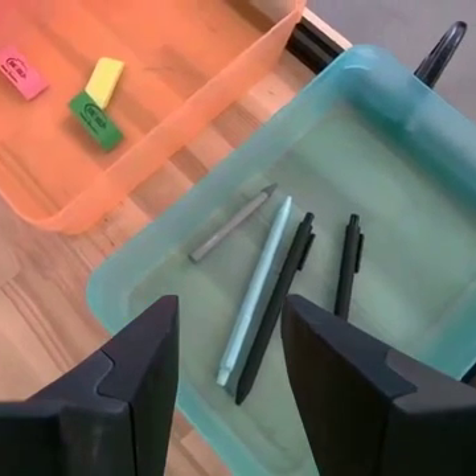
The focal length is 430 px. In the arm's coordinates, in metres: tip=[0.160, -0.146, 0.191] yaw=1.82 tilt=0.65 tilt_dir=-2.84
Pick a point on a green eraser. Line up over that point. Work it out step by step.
Green eraser: at (97, 119)
Spot straight below the gripper: (221, 348)
Gap right in the image ≈ -0.096 m
Gap up in the image ≈ 0.174 m
Image right, in the arm's axes = (cos(yaw), sin(yaw)) = (cos(1.82), sin(1.82)) = (-0.247, 0.969)
Image up, in the arm's axes = (-sin(yaw), cos(yaw)) = (-0.969, -0.247)
Move = gap right × image right + gap up × image up = -0.096 × (-0.247, 0.969) + 0.174 × (-0.969, -0.247) = (-0.145, -0.136) m
Target = tip + move = (0.160, -0.146) + (-0.145, -0.136) = (0.015, -0.282) m
Distance to move = √((-0.145)² + (-0.136)²) = 0.199 m
Lined up before moving (within 0.02 m)? 0.199 ≥ 0.02, so no
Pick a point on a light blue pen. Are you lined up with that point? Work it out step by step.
Light blue pen: at (249, 307)
Spot straight below the gripper: (221, 348)
Gap right in the image ≈ 0.020 m
Gap up in the image ≈ 0.028 m
Image right, in the arm's axes = (cos(yaw), sin(yaw)) = (cos(1.82), sin(1.82)) = (-0.247, 0.969)
Image up, in the arm's axes = (-sin(yaw), cos(yaw)) = (-0.969, -0.247)
Move = gap right × image right + gap up × image up = 0.020 × (-0.247, 0.969) + 0.028 × (-0.969, -0.247) = (-0.032, 0.012) m
Target = tip + move = (0.160, -0.146) + (-0.032, 0.012) = (0.128, -0.134) m
Distance to move = √((-0.032)² + 0.012²) = 0.034 m
Lined up (within 0.02 m)? 0.034 ≥ 0.02, so no
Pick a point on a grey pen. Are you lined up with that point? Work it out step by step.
Grey pen: at (228, 226)
Spot straight below the gripper: (221, 348)
Gap right in the image ≈ 0.006 m
Gap up in the image ≈ 0.089 m
Image right, in the arm's axes = (cos(yaw), sin(yaw)) = (cos(1.82), sin(1.82)) = (-0.247, 0.969)
Image up, in the arm's axes = (-sin(yaw), cos(yaw)) = (-0.969, -0.247)
Move = gap right × image right + gap up × image up = 0.006 × (-0.247, 0.969) + 0.089 × (-0.969, -0.247) = (-0.088, -0.016) m
Target = tip + move = (0.160, -0.146) + (-0.088, -0.016) = (0.072, -0.162) m
Distance to move = √((-0.088)² + (-0.016)²) = 0.089 m
Lined up (within 0.02 m)? 0.089 ≥ 0.02, so no
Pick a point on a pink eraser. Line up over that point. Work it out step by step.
Pink eraser: at (19, 73)
Spot straight below the gripper: (221, 348)
Gap right in the image ≈ -0.167 m
Gap up in the image ≈ 0.221 m
Image right, in the arm's axes = (cos(yaw), sin(yaw)) = (cos(1.82), sin(1.82)) = (-0.247, 0.969)
Image up, in the arm's axes = (-sin(yaw), cos(yaw)) = (-0.969, -0.247)
Move = gap right × image right + gap up × image up = -0.167 × (-0.247, 0.969) + 0.221 × (-0.969, -0.247) = (-0.173, -0.216) m
Target = tip + move = (0.160, -0.146) + (-0.173, -0.216) = (-0.013, -0.362) m
Distance to move = √((-0.173)² + (-0.216)²) = 0.277 m
Lined up before moving (within 0.02 m)? 0.277 ≥ 0.02, so no
